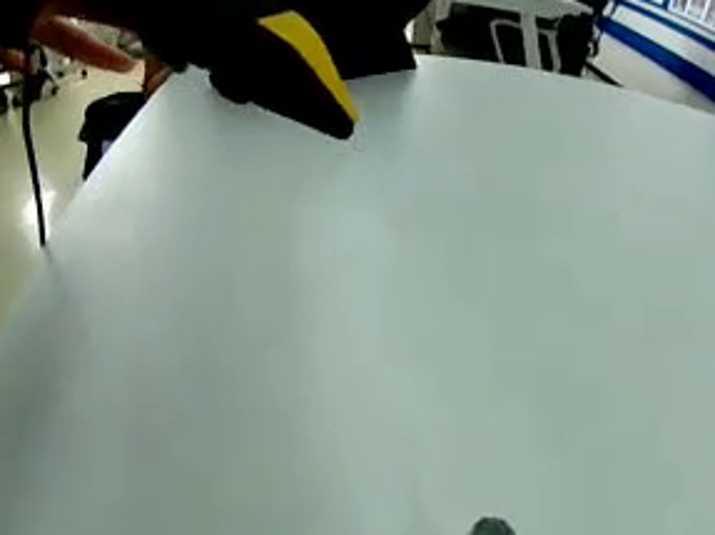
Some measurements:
estimated depth of the surface at (270, 441) (cm): 18.6
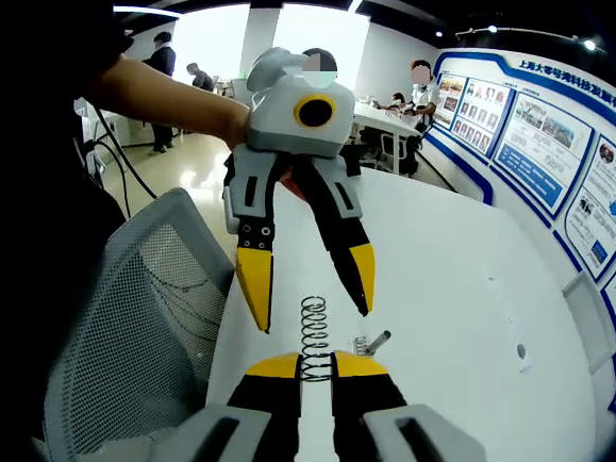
estimated depth of the surface at (369, 273) (cm): 14.8
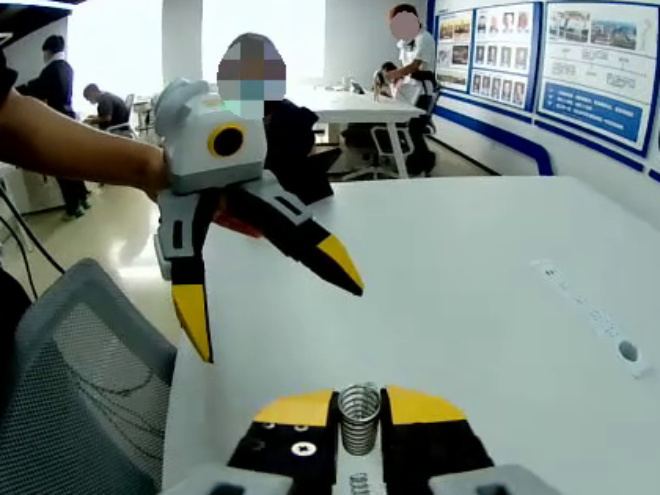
estimated depth of the surface at (458, 423) (cm): 7.6
